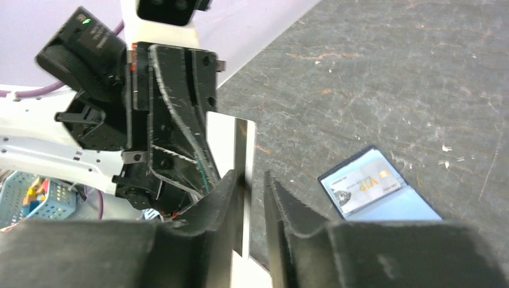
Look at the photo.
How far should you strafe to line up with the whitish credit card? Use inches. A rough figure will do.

right by 7

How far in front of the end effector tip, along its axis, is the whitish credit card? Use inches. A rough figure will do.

4

